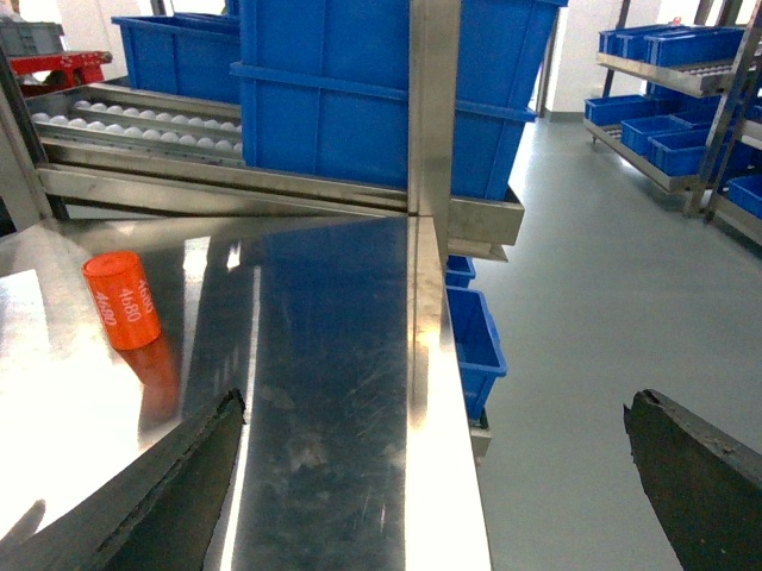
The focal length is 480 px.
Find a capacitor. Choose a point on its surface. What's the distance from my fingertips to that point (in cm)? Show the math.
Where the fingertips would meet: pixel (431, 404), depth ≈ 10.1 cm
Capacitor: pixel (123, 301), depth ≈ 42.2 cm
Forward = object depth - fingertip depth = 42.2 - 10.1 = 32.1 cm
Right of the fingertips ≈ -24.4 cm
Down from the fingertips ≈ -1.8 cm
Distance = √(forward² + right² + down²) = √(32.1² + (-24.4)² + (-1.8)²) = 40.4 cm
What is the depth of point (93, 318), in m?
0.493
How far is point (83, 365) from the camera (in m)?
0.425
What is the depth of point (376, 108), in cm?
74.3
